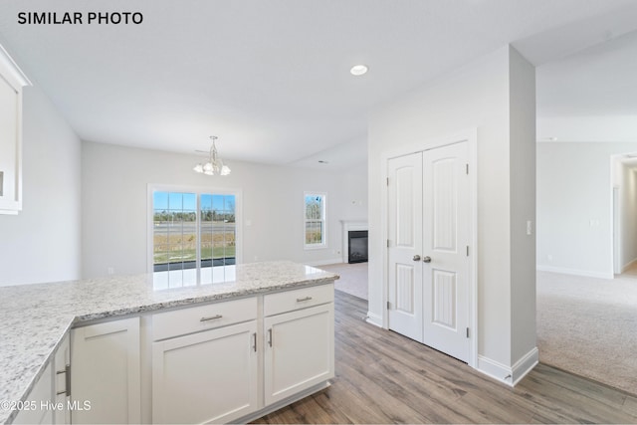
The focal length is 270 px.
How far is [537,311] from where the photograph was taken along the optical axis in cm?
365

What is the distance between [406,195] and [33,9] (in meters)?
3.20

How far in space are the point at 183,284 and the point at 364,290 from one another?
366cm

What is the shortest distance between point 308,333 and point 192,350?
0.75 meters

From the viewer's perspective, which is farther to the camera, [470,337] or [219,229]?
[219,229]

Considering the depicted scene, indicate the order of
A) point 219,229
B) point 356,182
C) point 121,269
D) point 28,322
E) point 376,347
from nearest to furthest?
point 28,322, point 376,347, point 121,269, point 219,229, point 356,182

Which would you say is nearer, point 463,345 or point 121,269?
point 463,345

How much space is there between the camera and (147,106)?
3264 millimetres

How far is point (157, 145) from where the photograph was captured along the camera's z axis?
5086 millimetres

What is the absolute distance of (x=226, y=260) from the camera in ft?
20.9

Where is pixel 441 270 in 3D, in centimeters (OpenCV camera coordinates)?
(118, 55, 262)

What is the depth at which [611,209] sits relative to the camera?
17.7 ft

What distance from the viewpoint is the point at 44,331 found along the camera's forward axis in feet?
3.59

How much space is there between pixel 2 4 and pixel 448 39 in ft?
9.57

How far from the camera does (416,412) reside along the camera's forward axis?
1830 millimetres

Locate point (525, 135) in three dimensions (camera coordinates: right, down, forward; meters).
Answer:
(1.75, -0.65, 2.31)

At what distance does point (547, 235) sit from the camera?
609cm

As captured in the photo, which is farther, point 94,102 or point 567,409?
point 94,102

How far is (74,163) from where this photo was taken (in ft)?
14.0

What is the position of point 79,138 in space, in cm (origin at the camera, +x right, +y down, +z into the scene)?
(-402, -124, 459)

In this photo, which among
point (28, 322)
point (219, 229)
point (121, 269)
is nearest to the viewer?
point (28, 322)

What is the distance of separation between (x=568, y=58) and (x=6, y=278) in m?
5.10

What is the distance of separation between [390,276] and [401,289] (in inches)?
7.5
